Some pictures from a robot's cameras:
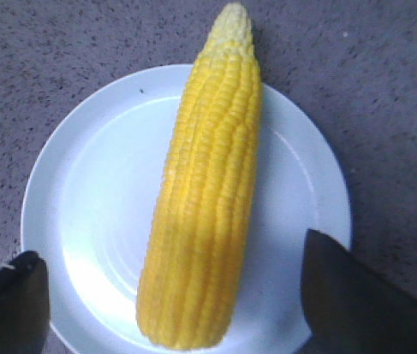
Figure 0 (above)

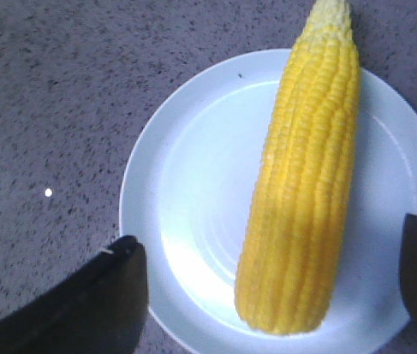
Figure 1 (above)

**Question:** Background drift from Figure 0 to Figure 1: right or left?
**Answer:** Right

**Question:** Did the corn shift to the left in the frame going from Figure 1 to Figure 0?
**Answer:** Yes

